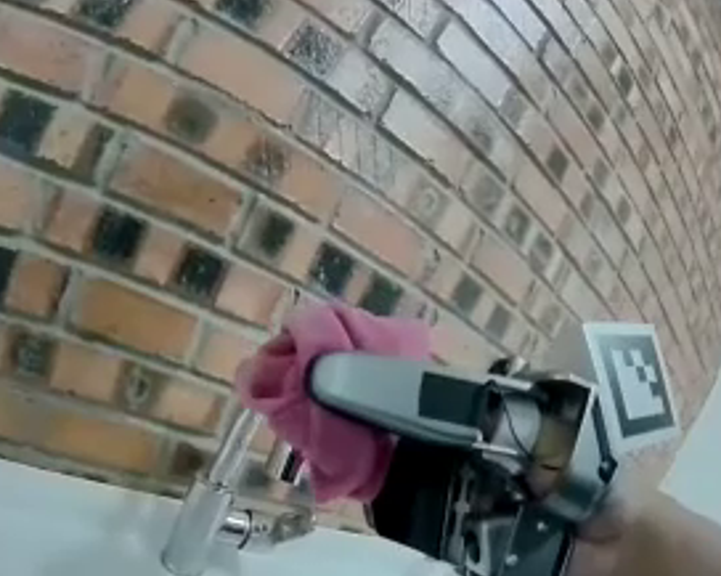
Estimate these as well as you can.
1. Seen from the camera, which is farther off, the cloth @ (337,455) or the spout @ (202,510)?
The spout
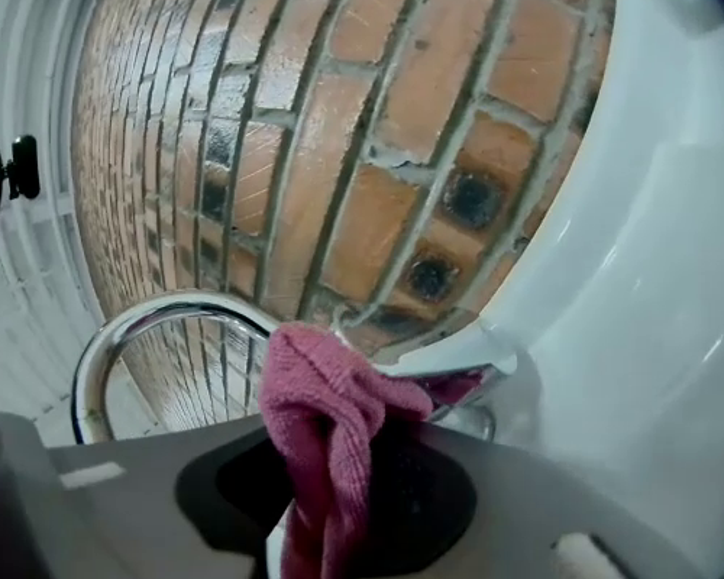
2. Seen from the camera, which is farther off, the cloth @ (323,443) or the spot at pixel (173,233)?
The spot at pixel (173,233)
